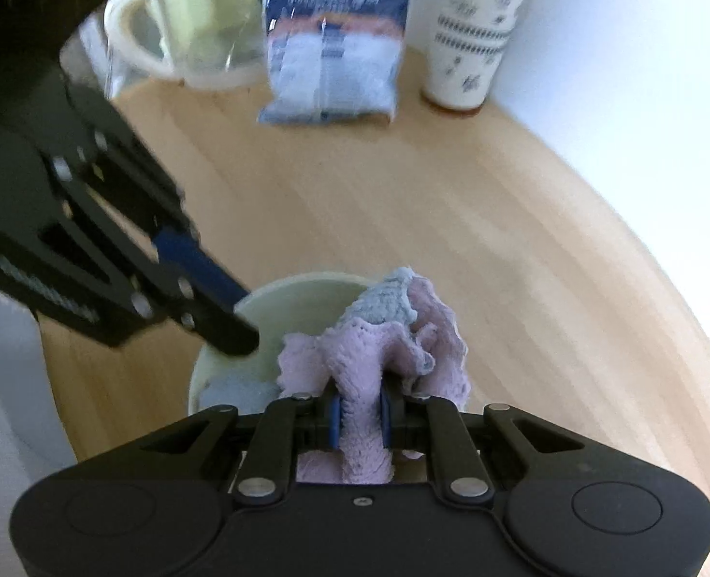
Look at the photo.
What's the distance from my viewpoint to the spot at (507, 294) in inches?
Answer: 9.9 inches
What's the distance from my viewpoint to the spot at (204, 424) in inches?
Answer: 3.2 inches
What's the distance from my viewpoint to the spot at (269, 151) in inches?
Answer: 12.3 inches
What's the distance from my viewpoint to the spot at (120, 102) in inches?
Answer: 14.6 inches
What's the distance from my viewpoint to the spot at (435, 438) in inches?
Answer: 2.9 inches
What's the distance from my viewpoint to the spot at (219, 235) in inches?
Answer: 10.7 inches
